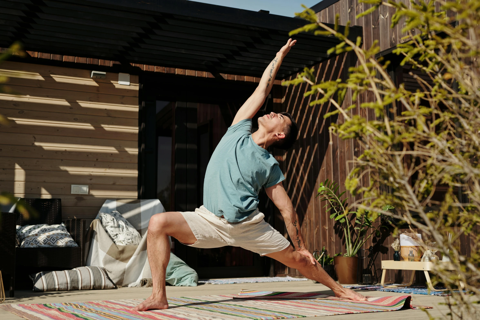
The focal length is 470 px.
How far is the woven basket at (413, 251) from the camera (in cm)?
444.1
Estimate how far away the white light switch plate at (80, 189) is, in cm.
554.7
